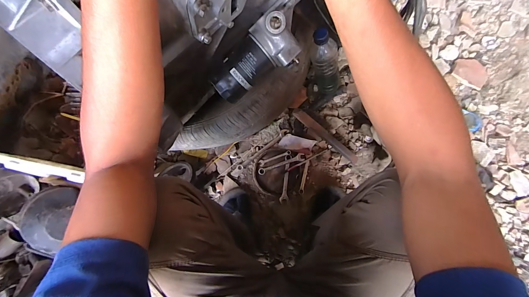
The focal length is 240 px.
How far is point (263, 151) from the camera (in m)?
0.721
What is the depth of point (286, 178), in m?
0.709
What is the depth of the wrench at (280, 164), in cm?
72.1
